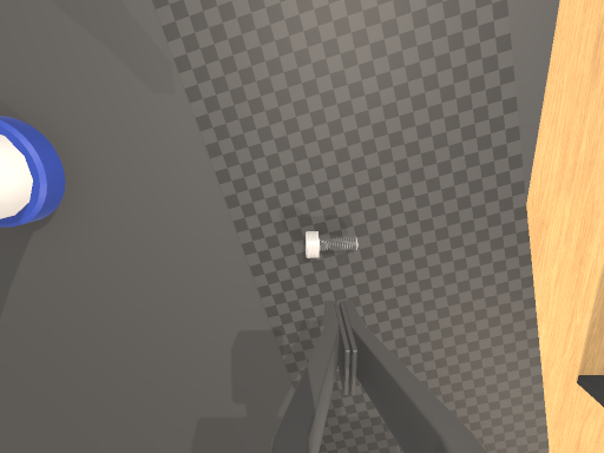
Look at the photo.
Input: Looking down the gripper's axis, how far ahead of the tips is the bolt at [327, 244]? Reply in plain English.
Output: The approach-axis offset between the TCP and the bolt at [327, 244] is 9.6cm.
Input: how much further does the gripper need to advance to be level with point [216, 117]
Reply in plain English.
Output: To be level with point [216, 117], the gripper must still advance 11.2cm.
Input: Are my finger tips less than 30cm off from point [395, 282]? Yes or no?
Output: Yes.
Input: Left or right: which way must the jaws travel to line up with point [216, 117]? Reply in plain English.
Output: With the gripper as reference, point [216, 117] sits to the left.
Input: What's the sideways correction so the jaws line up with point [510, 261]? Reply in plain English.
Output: In the left-right direction, point [510, 261] is displaced from the claw by 16.8cm to the right.
